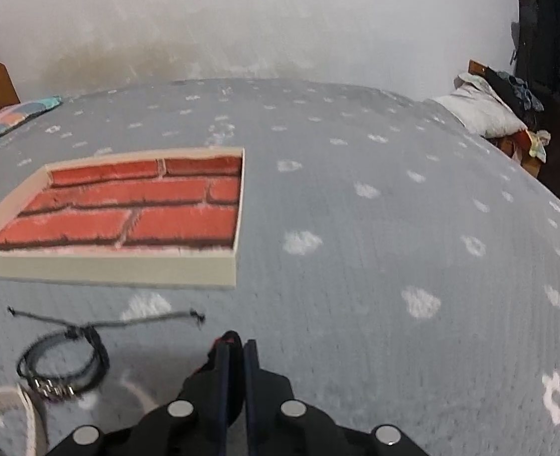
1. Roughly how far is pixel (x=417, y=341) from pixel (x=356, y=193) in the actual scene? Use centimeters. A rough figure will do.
23
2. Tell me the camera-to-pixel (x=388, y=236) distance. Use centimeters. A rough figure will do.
32
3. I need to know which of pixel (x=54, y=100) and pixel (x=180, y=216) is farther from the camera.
pixel (x=54, y=100)
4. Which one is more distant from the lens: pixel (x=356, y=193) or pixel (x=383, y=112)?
pixel (x=383, y=112)
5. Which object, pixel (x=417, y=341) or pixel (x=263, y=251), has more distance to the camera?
pixel (x=263, y=251)
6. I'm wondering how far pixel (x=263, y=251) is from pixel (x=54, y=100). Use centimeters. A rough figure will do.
141
